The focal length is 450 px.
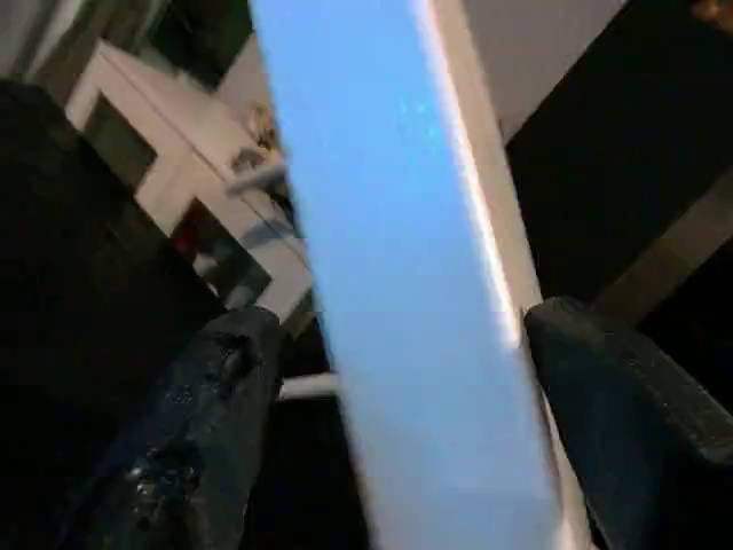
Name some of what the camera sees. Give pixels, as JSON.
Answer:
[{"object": "white leg", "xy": [389, 252]}]

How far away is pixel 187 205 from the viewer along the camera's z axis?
730mm
